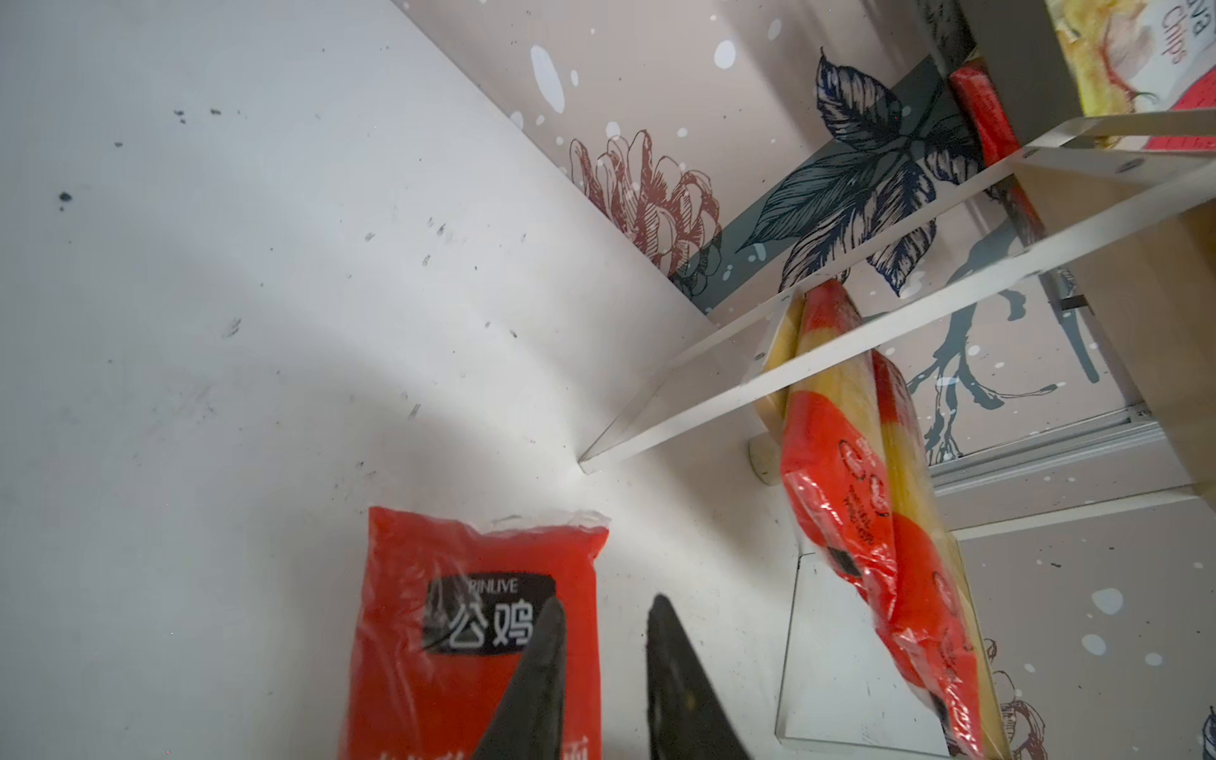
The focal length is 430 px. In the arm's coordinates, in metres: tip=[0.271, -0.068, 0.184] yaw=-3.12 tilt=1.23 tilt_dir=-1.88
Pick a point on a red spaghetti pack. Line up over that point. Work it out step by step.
Red spaghetti pack: pixel (458, 587)
Where the gripper would land: (462, 645)
Error right in the image ≈ -0.004 m
Error up in the image ≈ 0.015 m
Image right, in the arm's axes = (cos(yaw), sin(yaw)) = (cos(-3.12), sin(-3.12)) = (-1.000, -0.022)
Image up, in the arm's axes = (-sin(yaw), cos(yaw)) = (0.022, -1.000)
Move = error right × image right + error up × image up = -0.004 × (-1.000, -0.022) + 0.015 × (0.022, -1.000) = (0.004, -0.015) m
New position = tip + move = (0.271, -0.068) + (0.004, -0.015) = (0.275, -0.083) m
Length of the move = √(0.004² + (-0.015)²) = 0.016 m
Lined up already (within 0.02 m)? 0.016 < 0.02, so yes
